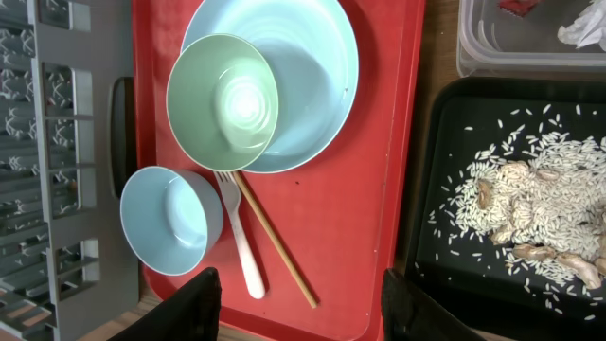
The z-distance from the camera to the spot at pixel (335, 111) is 0.28 meters.
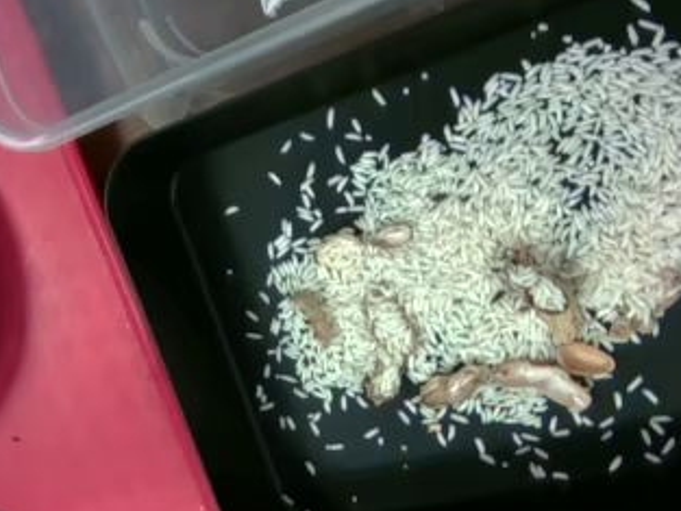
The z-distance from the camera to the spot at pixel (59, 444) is 0.32 meters.
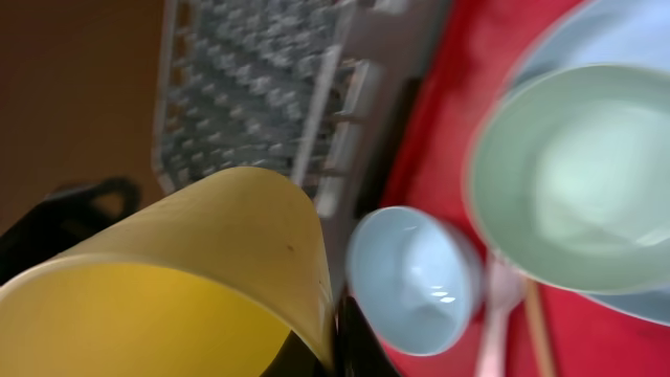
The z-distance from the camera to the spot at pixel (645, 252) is 0.19 meters.
